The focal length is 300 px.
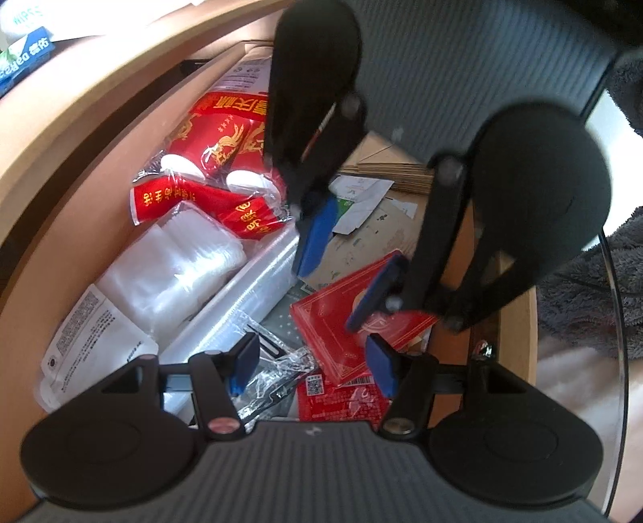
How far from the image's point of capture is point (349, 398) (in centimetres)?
18.0

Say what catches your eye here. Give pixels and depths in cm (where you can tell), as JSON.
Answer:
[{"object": "cling film roll", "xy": [242, 306]}, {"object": "gold emblem", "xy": [362, 297]}, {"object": "open wooden drawer", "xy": [87, 221], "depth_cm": 20.4}, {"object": "white pouch", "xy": [93, 346], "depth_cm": 17.4}, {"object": "red packet", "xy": [341, 399], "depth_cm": 18.1}, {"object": "crinkled clear wrapper", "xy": [277, 378]}]

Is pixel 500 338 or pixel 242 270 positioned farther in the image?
pixel 242 270

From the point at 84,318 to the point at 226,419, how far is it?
0.703 ft

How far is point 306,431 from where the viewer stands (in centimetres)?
5.8

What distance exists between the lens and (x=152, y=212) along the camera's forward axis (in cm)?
25.6

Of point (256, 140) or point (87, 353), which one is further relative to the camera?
point (256, 140)

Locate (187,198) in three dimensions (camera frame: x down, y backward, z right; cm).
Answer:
(-6.5, -26.5, -12.2)

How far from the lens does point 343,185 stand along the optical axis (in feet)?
0.955

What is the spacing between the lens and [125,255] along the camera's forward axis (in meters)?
0.222

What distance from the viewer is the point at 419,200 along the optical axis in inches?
10.96

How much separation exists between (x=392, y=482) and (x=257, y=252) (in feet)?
0.674

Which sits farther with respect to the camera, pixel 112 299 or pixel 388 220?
pixel 388 220

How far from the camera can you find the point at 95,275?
0.224 m

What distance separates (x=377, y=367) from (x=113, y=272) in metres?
0.222

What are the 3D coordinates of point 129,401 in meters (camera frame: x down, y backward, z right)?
(0.035, -0.061, -0.048)

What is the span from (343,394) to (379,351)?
80mm

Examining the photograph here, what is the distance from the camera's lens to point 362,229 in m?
0.259
